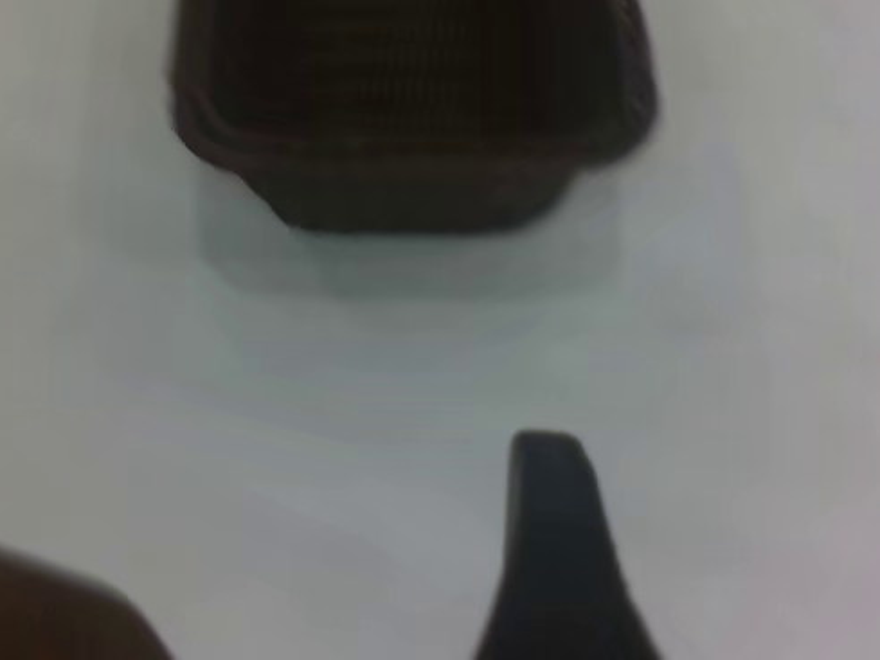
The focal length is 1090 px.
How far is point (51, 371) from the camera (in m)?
0.480
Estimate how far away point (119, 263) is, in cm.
50.9
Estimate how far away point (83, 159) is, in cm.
54.1
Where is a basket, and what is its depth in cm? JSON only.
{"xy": [413, 47], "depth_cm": 57.9}
